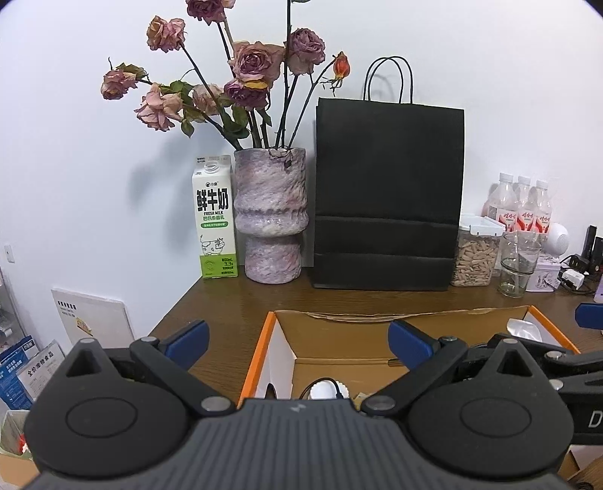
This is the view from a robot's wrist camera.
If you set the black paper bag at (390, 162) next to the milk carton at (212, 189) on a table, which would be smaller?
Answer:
the milk carton
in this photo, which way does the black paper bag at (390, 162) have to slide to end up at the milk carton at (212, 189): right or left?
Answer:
left
